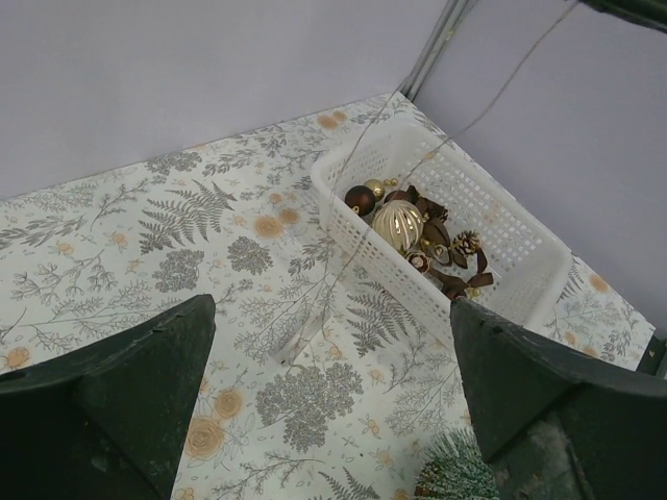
Estimate the distance that separates point (127, 420) and point (431, 158). Answer in cm. Return JSON. -> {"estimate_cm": 65.1}
What's the range from the camera to point (431, 158) (cm)? Return JSON. -> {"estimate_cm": 67.4}
Between point (607, 377) and point (55, 48), which is further from where the shot was taken? Return JSON. -> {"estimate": "point (55, 48)"}
What depth does the camera see point (77, 209) at (cm)? Return JSON. -> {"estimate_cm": 50.4}
Is point (465, 408) or is point (127, 420) the farther one from the camera? Return JSON. -> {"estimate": "point (465, 408)"}
Distance between point (55, 48) and point (607, 377) please
Answer in cm. Return JSON. -> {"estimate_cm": 50.7}
Guess how far point (143, 199) is from the lens. Answer in cm. Return JSON. -> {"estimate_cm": 54.3}
